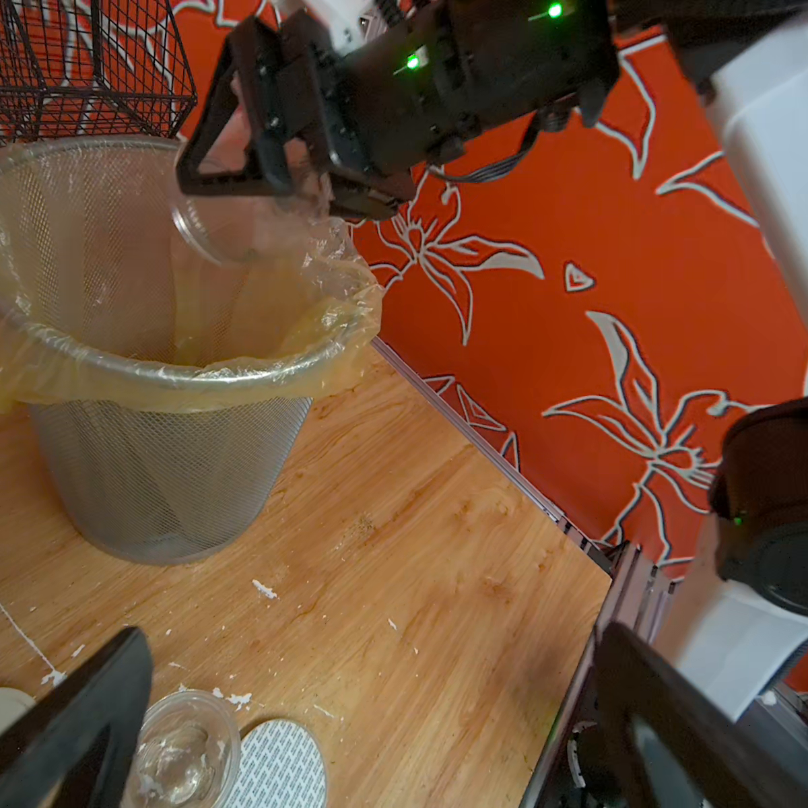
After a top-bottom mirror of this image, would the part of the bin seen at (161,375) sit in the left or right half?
Left.
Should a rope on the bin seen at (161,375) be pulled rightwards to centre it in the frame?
Yes.
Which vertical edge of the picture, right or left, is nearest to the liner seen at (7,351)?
Left.
